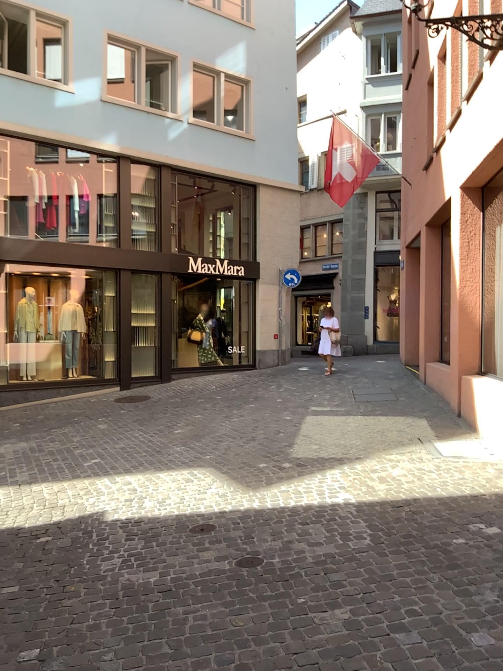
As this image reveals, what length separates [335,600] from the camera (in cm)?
294

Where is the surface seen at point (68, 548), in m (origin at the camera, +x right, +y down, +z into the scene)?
(-1.32, 1.53, 4.00)

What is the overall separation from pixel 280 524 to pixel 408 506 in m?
1.02

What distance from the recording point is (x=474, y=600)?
9.37 feet

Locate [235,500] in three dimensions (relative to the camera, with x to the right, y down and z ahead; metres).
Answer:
(-0.14, 1.44, 4.83)

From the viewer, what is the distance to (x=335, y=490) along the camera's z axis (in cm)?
486

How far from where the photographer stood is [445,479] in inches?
194

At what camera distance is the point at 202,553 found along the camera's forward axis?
372 cm

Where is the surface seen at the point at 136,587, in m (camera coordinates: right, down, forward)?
(-0.68, 1.49, 3.29)

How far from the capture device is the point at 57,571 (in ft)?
11.8

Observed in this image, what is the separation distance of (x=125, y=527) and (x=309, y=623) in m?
2.06

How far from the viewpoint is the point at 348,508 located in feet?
14.4

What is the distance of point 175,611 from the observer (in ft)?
9.73

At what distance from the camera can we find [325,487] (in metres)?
4.95
